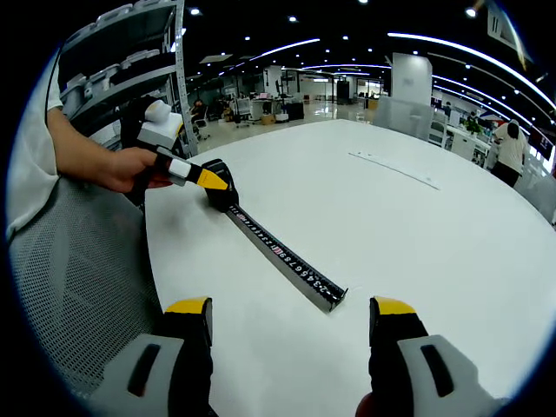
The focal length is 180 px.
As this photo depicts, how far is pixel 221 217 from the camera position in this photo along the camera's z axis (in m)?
0.316

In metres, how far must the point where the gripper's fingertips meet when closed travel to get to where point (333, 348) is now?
0.083

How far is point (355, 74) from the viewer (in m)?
4.927

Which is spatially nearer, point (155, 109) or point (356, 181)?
point (155, 109)

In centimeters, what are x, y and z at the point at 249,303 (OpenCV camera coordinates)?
(-4.1, 10.2, 18.8)

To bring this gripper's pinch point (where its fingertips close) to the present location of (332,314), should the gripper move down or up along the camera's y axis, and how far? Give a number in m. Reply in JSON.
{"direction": "down", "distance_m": 0.045}

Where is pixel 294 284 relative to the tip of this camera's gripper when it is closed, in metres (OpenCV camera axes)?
(0.006, 0.021, 0.079)

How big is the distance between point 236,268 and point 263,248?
0.151ft

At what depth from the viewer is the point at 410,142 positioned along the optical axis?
0.693 meters

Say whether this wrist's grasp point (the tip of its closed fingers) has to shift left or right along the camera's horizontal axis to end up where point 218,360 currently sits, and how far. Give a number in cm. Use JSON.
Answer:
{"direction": "left", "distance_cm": 7.1}

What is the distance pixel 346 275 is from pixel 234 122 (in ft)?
19.168

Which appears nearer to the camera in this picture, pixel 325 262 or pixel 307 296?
pixel 307 296

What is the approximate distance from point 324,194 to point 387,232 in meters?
0.144

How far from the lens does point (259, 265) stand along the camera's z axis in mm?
231

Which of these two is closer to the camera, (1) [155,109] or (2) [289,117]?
(1) [155,109]

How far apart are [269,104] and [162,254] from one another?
5.627 metres

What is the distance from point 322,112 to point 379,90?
7.797ft

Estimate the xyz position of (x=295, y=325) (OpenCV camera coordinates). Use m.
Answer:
(0.010, 0.115, 0.165)

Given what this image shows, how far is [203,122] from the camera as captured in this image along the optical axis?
14.253ft

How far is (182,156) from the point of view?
0.982 metres

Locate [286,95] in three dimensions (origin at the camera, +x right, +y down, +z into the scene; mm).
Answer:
(11, -3553, 4761)

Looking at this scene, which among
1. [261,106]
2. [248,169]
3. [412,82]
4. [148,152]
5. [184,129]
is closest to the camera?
[148,152]

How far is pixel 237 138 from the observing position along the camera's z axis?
11.869 feet

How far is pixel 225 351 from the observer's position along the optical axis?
0.141m

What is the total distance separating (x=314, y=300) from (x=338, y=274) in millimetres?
47

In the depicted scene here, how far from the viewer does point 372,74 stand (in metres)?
4.588

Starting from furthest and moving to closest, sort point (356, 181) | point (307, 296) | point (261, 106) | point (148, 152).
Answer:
1. point (261, 106)
2. point (356, 181)
3. point (148, 152)
4. point (307, 296)
